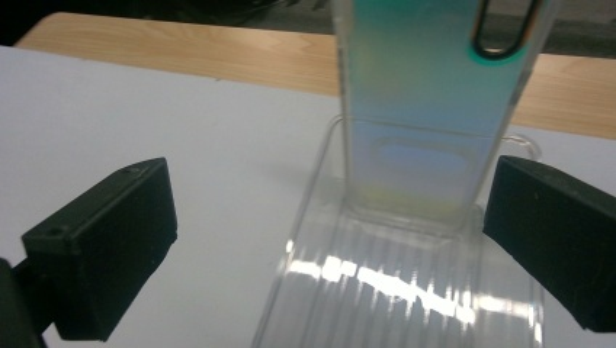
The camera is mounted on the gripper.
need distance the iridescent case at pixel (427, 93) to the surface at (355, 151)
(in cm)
5.6
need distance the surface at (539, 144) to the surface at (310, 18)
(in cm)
109.3
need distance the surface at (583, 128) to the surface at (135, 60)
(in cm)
47.3
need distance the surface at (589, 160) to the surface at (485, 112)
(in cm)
13.0
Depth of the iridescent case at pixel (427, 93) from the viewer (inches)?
5.5
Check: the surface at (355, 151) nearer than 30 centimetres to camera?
Yes.
